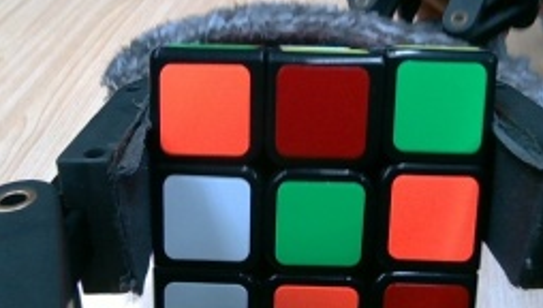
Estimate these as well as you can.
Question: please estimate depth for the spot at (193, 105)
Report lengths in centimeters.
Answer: The camera sees the spot at (193, 105) at a depth of 8.2 centimetres.

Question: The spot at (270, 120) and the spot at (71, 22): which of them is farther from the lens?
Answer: Seen from the camera, of the spot at (270, 120) and the spot at (71, 22) the further one is the spot at (71, 22).

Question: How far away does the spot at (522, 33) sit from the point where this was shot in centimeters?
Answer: The range from the camera to the spot at (522, 33) is 33.9 centimetres.

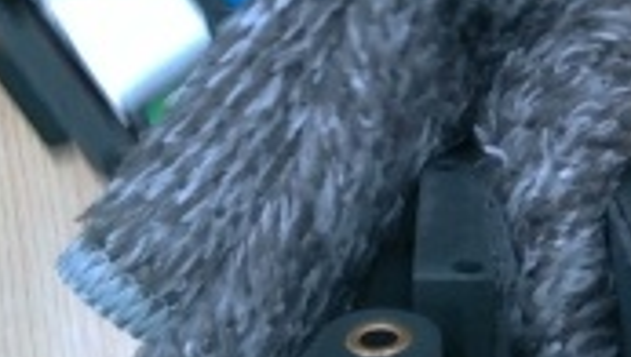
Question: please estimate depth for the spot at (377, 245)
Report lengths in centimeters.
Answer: The camera sees the spot at (377, 245) at a depth of 9.1 centimetres.

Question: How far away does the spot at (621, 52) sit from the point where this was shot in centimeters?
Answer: The range from the camera to the spot at (621, 52) is 8.6 centimetres.

